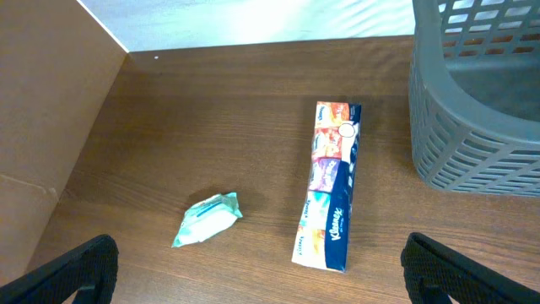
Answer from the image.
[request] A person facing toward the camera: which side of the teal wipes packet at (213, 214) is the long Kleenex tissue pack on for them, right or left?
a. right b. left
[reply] b
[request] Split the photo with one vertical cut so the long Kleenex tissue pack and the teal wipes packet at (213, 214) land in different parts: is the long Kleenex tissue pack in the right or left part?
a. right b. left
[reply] a
